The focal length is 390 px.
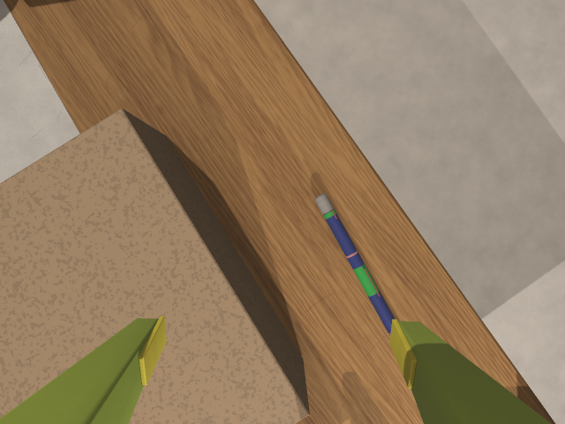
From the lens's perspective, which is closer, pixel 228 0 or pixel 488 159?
pixel 228 0

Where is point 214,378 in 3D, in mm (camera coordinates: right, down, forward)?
(-37, 90, 208)

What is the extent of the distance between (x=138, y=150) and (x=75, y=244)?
0.199 feet

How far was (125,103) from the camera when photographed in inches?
11.36

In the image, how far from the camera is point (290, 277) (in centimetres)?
28.8

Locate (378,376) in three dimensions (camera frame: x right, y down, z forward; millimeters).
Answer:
(71, 123, 288)

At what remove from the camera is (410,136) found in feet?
3.09

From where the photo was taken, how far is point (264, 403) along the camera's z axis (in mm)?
208

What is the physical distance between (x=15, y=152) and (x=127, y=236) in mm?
153

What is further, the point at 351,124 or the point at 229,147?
the point at 351,124

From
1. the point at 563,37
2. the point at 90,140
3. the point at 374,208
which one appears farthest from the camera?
the point at 563,37

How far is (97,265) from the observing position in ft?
0.68

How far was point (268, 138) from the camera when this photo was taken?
11.33 inches

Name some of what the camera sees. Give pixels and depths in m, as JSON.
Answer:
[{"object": "pen", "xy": [355, 261], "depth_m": 0.278}, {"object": "box", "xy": [126, 261], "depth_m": 0.208}]

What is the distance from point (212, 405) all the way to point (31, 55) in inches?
10.98

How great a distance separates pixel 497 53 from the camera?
0.94m

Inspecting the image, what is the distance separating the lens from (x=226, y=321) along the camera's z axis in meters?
0.21

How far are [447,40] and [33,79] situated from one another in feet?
3.06
